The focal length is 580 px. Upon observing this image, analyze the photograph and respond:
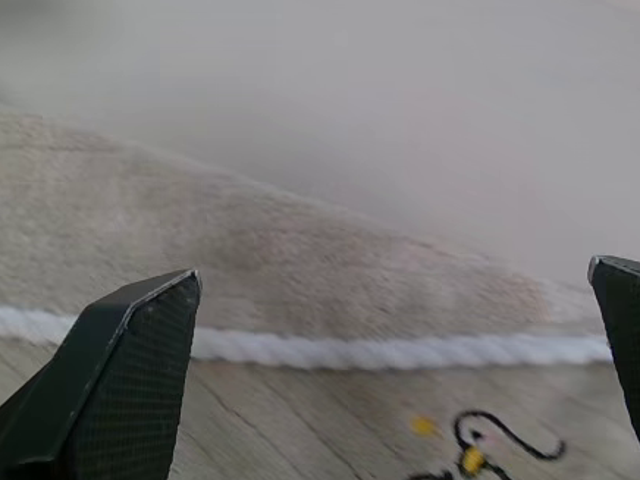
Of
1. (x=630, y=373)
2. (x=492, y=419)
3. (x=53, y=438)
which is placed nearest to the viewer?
(x=53, y=438)

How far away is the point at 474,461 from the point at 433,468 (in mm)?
11

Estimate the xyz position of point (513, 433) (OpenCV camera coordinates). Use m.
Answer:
(0.051, 0.051, 0.150)

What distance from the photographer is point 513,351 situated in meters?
0.161

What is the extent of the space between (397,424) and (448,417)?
0.014 m

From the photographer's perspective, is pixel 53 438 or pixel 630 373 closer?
pixel 53 438

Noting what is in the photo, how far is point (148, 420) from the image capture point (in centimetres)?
8.0

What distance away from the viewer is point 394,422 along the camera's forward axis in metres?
0.152

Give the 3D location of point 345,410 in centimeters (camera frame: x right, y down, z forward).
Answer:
(0.7, 4.6, 15.4)

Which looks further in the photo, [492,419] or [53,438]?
[492,419]

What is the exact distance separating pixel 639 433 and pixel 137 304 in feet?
0.253

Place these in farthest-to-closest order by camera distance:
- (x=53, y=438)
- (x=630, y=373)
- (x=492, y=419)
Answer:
1. (x=492, y=419)
2. (x=630, y=373)
3. (x=53, y=438)

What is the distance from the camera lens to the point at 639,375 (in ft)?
0.281

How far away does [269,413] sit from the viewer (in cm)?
15.3

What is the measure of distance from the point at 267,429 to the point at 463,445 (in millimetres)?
51

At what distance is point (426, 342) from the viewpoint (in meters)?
0.163

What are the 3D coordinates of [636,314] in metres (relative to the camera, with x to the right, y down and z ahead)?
(0.049, 0.012, 0.087)

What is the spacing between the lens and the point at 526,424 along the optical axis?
151 millimetres

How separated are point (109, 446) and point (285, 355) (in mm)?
96

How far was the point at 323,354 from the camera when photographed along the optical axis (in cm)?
16.1

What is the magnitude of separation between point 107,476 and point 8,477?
12mm

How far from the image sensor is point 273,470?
14.4 cm
